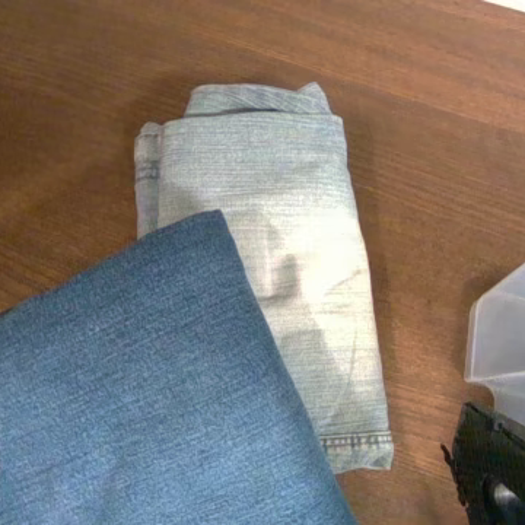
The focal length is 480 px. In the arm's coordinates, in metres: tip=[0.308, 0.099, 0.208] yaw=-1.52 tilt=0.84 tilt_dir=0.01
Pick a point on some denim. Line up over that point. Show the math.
Denim: at (126, 374)
Going straight down, the gripper lands at: (211, 446)
Offset right in the picture: about -0.042 m
Offset up in the picture: about 0.032 m
Picture right, in the arm's axes = (cos(yaw), sin(yaw)) = (cos(-1.52), sin(-1.52)) = (0.051, -0.999)
Picture up, in the arm's axes = (-sin(yaw), cos(yaw)) = (0.999, 0.051)
Move = offset right * picture right + offset up * picture up = -0.042 * (0.051, -0.999) + 0.032 * (0.999, 0.051) = (0.030, 0.044) m
New position = tip + move = (0.308, 0.099) + (0.030, 0.044) = (0.338, 0.143) m
Length of the move = sqrt(0.030^2 + 0.044^2) = 0.053 m
Lined up to begin with (within 0.02 m)? 0.053 >= 0.02, so no
